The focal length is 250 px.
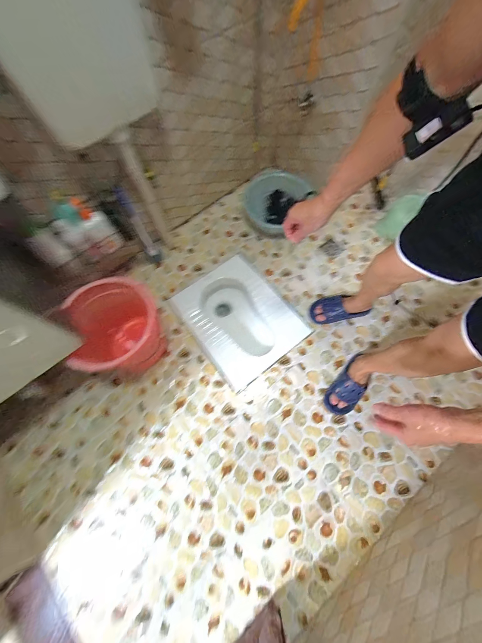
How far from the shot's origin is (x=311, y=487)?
0.89 metres

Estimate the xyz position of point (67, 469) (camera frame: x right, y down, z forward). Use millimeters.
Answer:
(-647, 552, 935)

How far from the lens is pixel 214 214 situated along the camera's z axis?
4.320ft

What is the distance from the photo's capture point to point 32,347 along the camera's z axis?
652 millimetres

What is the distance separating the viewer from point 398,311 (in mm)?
1083

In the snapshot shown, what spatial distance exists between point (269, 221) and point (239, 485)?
3.759ft

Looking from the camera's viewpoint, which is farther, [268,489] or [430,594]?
[268,489]

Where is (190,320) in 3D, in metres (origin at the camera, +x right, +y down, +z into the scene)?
(-0.221, -0.003, 1.113)

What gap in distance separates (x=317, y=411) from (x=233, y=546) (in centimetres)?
53.5

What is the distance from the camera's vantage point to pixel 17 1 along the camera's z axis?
1.840 ft

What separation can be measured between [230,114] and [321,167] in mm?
452

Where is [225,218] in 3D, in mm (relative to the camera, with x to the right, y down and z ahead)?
(-79, -532, 1312)

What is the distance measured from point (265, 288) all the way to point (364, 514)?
3.026 ft

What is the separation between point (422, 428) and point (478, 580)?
490mm

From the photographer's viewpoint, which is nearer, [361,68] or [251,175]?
[361,68]

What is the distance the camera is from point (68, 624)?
31.28 inches

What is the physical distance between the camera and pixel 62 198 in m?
0.86

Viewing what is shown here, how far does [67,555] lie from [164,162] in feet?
4.86

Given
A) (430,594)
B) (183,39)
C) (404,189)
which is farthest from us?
(404,189)

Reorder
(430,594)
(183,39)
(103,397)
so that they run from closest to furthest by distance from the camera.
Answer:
(430,594), (183,39), (103,397)

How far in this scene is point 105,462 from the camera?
94.4 centimetres

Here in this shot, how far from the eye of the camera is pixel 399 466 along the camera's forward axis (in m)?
0.90

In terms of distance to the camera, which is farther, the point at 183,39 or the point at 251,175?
the point at 251,175
